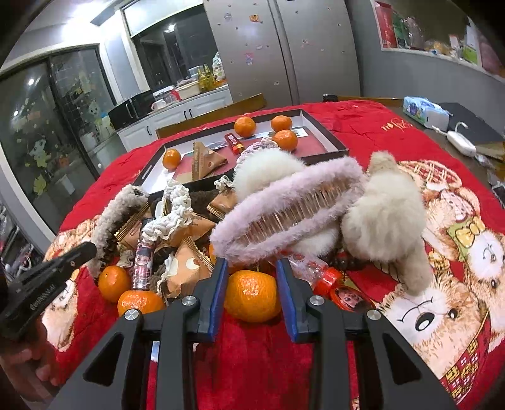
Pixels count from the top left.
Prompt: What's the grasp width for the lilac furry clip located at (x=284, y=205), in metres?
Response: 0.044 m

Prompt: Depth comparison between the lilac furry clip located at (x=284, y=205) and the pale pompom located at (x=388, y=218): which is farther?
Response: The lilac furry clip

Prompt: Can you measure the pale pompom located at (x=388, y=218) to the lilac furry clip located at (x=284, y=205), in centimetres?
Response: 6.8 cm

